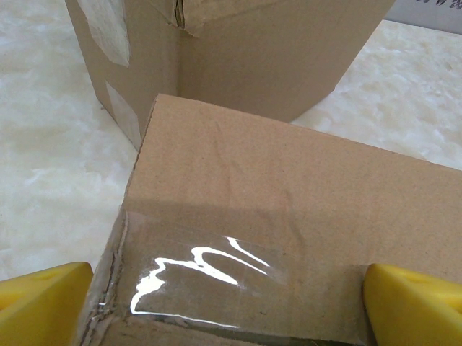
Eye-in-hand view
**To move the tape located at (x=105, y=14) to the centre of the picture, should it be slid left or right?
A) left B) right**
B

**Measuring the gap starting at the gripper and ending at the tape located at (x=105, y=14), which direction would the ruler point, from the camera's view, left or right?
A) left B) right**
A

